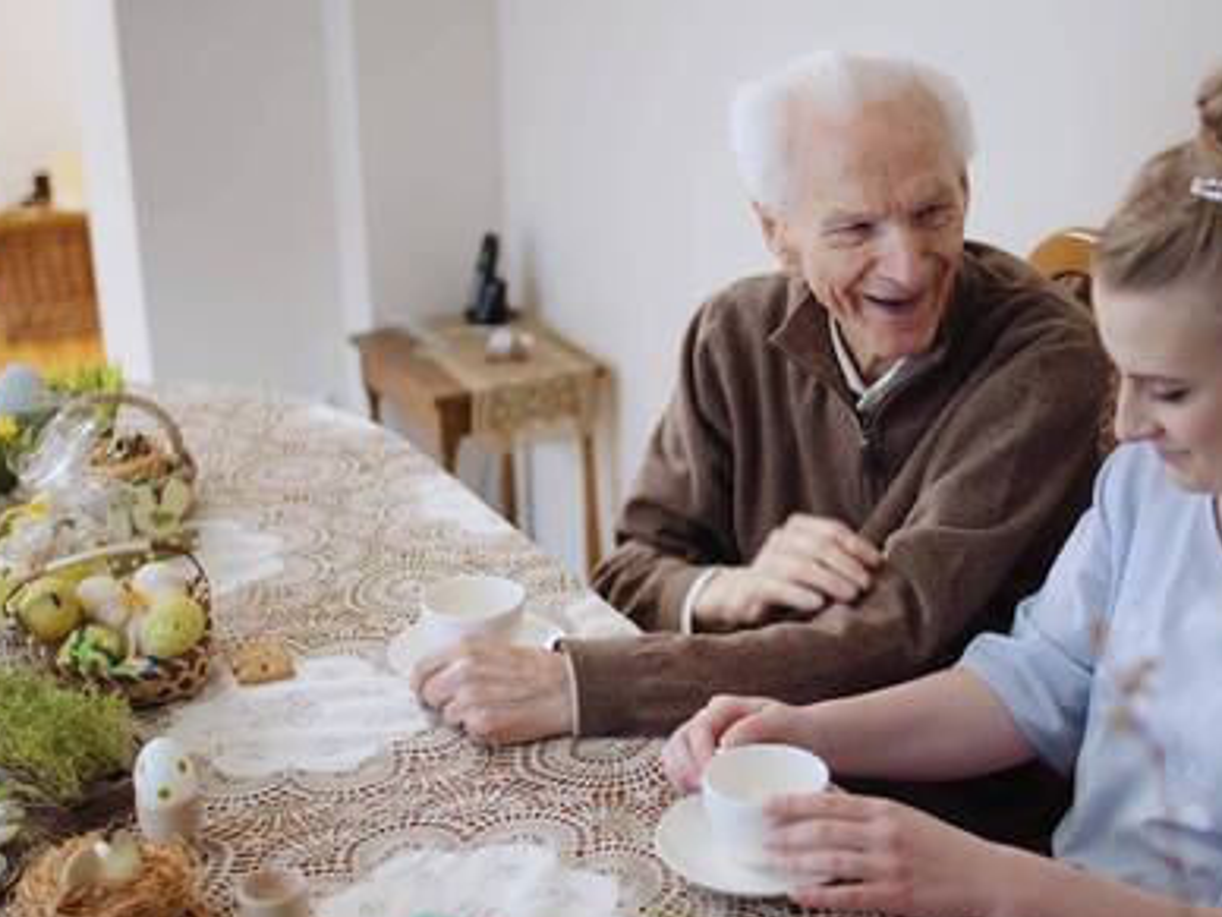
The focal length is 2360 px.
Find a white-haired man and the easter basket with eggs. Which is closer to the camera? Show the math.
White-haired man: at (833, 433), depth ≈ 224.8 cm
Easter basket with eggs: at (121, 622), depth ≈ 194.9 cm
Comparison: 194.9 < 224.8
Closer to the camera: easter basket with eggs
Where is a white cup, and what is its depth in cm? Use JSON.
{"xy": [754, 789], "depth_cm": 172.7}
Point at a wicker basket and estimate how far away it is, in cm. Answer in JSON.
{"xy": [165, 669], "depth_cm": 191.5}
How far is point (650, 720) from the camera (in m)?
1.897
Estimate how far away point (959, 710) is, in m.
1.945
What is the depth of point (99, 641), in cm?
191.7
